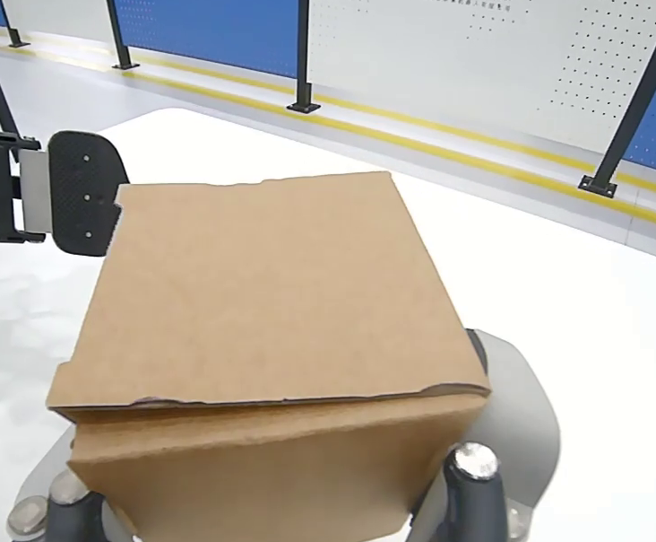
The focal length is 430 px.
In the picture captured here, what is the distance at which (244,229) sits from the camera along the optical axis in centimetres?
11.4

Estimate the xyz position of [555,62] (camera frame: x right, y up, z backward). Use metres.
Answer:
(0.852, 0.770, -1.789)

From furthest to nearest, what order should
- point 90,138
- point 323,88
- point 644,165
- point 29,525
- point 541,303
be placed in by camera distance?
point 323,88 > point 644,165 > point 541,303 > point 90,138 > point 29,525

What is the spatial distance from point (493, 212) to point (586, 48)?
167.4cm

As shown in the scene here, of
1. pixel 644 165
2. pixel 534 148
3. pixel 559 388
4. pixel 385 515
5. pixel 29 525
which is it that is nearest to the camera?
pixel 29 525

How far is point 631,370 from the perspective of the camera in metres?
0.288

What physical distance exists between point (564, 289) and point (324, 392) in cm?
32.5

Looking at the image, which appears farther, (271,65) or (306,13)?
(271,65)

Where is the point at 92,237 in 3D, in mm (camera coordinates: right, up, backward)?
(-124, 15, -221)

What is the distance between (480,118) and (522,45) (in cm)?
31.3

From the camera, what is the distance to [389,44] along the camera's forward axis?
204.9 centimetres

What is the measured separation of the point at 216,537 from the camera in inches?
3.91

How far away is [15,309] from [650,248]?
1882 millimetres

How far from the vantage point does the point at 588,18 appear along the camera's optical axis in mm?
1666

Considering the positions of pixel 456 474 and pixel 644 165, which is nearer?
pixel 456 474

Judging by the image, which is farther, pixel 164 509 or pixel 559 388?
pixel 559 388

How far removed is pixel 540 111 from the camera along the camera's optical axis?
1.897m

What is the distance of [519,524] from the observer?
0.084m

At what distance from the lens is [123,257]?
0.103 metres

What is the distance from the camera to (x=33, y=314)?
28.7 cm

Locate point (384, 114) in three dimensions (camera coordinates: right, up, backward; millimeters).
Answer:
(255, 729, -2269)

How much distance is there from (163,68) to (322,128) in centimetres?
131.8

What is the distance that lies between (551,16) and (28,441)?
6.737 feet
